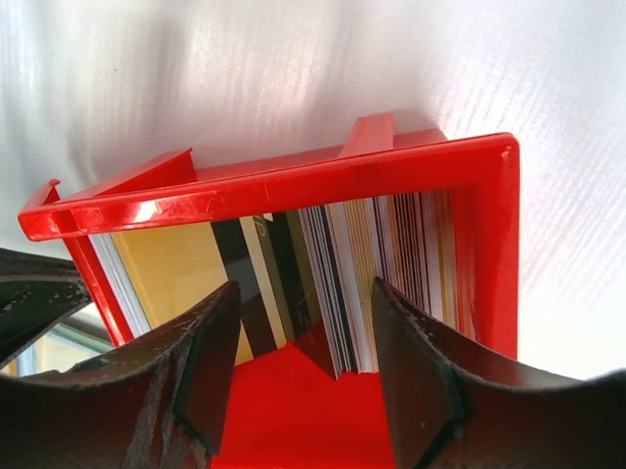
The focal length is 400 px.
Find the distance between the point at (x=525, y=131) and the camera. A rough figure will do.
16cm.
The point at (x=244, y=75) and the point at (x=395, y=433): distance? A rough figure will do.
14cm.
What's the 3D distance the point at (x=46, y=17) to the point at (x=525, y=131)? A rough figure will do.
21cm.
